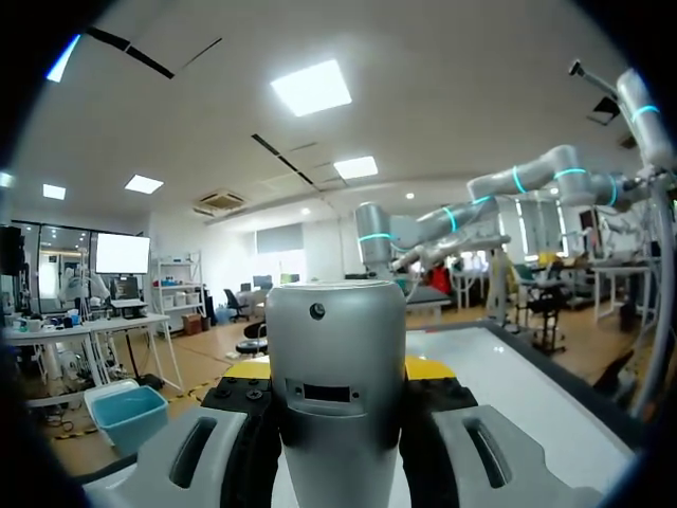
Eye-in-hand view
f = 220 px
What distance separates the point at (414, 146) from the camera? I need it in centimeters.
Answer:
about 273.6 centimeters
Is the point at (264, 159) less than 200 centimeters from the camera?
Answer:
no
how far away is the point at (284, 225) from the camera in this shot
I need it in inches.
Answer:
about 215.7 inches
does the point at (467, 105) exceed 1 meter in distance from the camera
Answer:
yes
